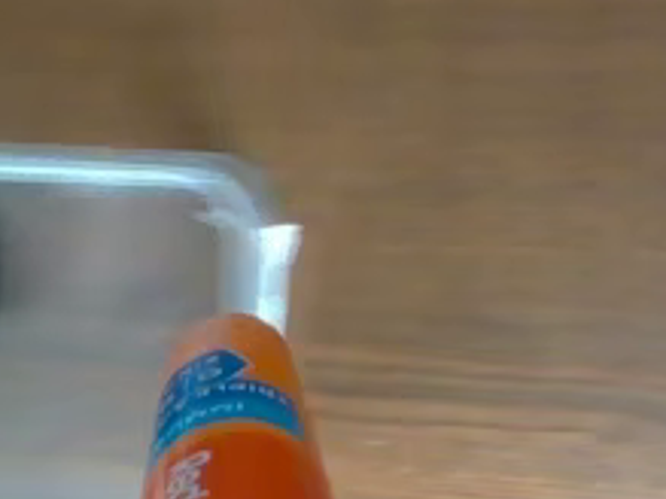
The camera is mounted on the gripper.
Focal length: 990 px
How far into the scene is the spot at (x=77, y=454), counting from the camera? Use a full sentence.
The distance from the camera to the spot at (x=77, y=454) is 39.5 centimeters.

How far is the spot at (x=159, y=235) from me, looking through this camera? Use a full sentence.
The distance from the camera to the spot at (x=159, y=235) is 38.7 centimeters.

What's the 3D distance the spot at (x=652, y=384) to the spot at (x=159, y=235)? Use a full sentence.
The spot at (x=652, y=384) and the spot at (x=159, y=235) sit about 19.1 centimeters from each other.

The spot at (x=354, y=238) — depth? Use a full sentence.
From the lens, the spot at (x=354, y=238) is about 38.0 centimeters away.

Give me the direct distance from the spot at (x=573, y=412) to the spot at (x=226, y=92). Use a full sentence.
The distance of the spot at (x=573, y=412) from the spot at (x=226, y=92) is about 17.6 centimeters.

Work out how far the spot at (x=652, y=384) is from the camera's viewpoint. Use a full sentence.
The range from the camera to the spot at (x=652, y=384) is 37.0 centimeters.

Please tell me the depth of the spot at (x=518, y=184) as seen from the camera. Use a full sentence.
In this image, the depth of the spot at (x=518, y=184) is roughly 37.3 centimeters.

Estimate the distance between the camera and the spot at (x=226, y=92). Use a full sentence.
The camera is separated from the spot at (x=226, y=92) by 38.2 centimeters.

